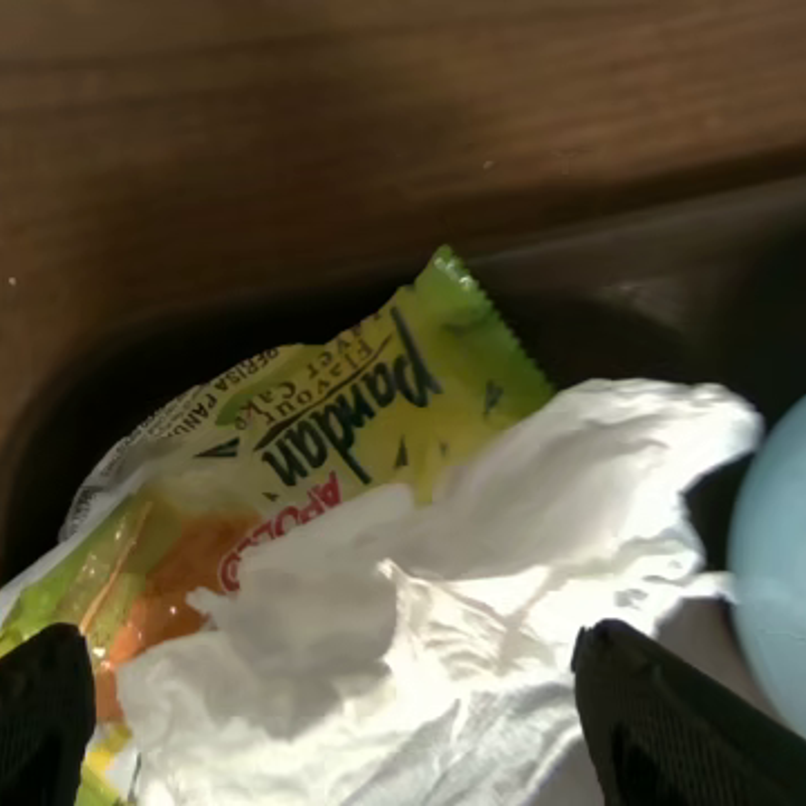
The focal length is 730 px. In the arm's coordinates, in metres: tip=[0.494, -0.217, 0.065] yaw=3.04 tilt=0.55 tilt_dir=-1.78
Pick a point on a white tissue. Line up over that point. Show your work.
White tissue: pixel (372, 690)
Going straight down, the gripper lands at: (312, 614)
Offset right in the image ≈ 0.010 m
Offset up in the image ≈ -0.013 m
Image right, in the arm's axes = (cos(yaw), sin(yaw)) = (cos(3.04), sin(3.04)) = (-0.995, 0.101)
Image up, in the arm's axes = (-sin(yaw), cos(yaw)) = (-0.101, -0.995)
Move = offset right · image right + offset up · image up = 0.010 · (-0.995, 0.101) + (-0.013) · (-0.101, -0.995) = (-0.009, 0.014) m
Target = tip + move = (0.494, -0.217) + (-0.009, 0.014) = (0.485, -0.203) m
Length of the move = √((-0.009)² + 0.014²) = 0.017 m
Already lined up (within 0.02 m)? 0.017 < 0.02, so yes
